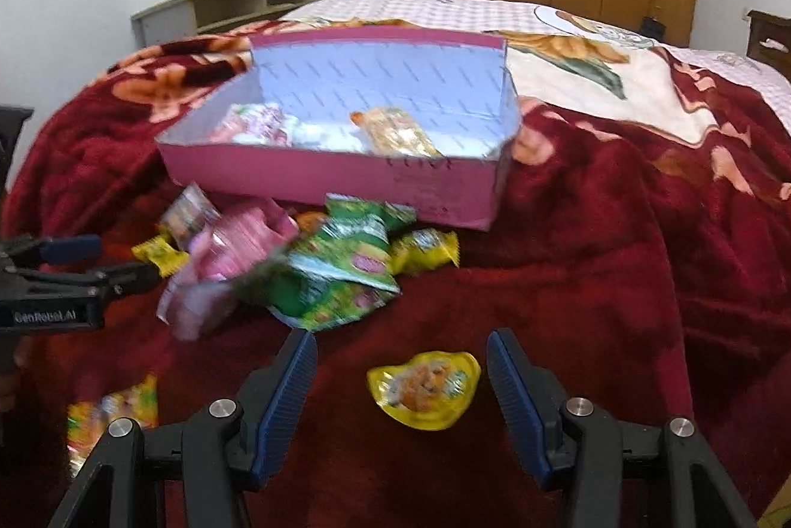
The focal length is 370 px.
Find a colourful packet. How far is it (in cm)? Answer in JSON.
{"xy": [424, 250], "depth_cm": 20.8}
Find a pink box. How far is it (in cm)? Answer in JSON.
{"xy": [451, 79], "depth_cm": 32.5}
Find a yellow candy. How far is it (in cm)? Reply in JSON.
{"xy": [424, 393], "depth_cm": 14.2}
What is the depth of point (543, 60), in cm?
56.8
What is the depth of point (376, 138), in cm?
27.6
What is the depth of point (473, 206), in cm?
22.0
